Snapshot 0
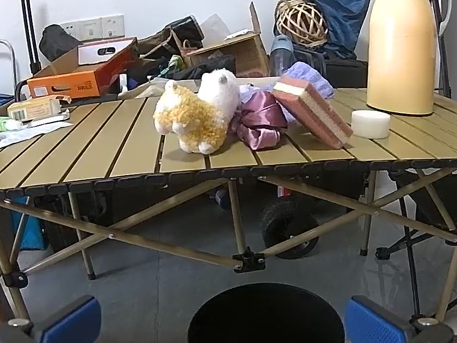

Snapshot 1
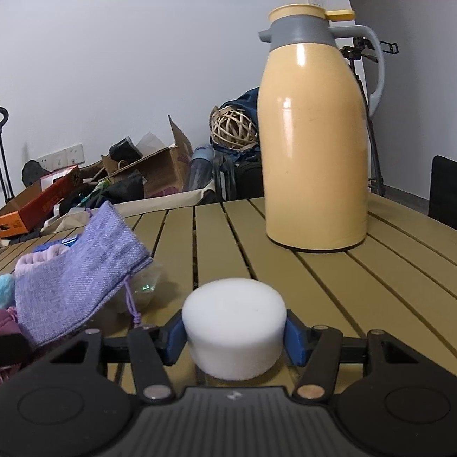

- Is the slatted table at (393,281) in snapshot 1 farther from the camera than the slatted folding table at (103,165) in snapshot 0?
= No
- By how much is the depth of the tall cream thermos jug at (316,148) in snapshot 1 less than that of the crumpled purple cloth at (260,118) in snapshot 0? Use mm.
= 228
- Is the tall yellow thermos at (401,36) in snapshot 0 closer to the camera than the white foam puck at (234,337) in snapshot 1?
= No
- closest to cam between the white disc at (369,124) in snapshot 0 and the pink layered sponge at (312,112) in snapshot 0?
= pink layered sponge
